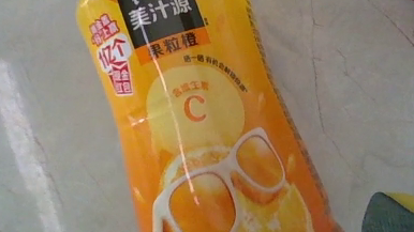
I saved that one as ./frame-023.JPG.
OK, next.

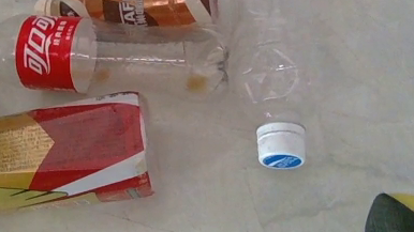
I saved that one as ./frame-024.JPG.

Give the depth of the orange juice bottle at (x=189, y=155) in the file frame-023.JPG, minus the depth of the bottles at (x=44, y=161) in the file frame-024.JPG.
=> -0.148 m.
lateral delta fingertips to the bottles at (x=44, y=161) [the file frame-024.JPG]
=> Left by 0.069 m.
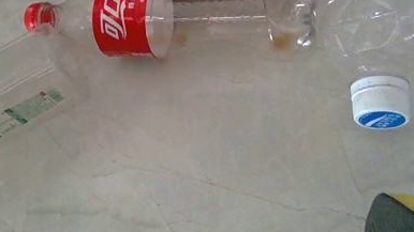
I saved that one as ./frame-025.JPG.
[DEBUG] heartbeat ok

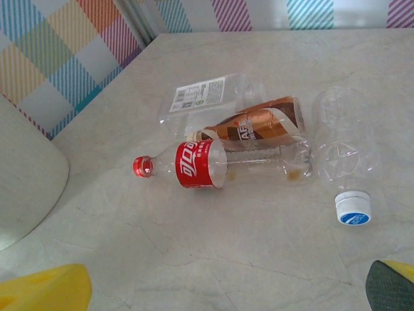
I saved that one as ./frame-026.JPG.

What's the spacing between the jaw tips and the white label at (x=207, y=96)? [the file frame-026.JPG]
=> 0.363 m.
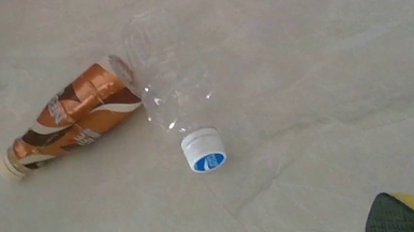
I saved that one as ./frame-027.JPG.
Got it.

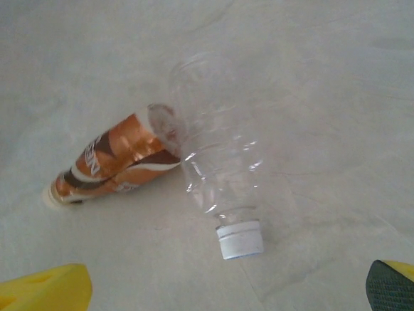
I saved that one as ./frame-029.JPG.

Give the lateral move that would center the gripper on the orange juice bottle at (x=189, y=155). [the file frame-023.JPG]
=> Right by 0.009 m.
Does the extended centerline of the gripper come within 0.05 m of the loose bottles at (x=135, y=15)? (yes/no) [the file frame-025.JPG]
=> Yes.
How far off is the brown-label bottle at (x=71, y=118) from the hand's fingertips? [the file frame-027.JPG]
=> 0.302 m.
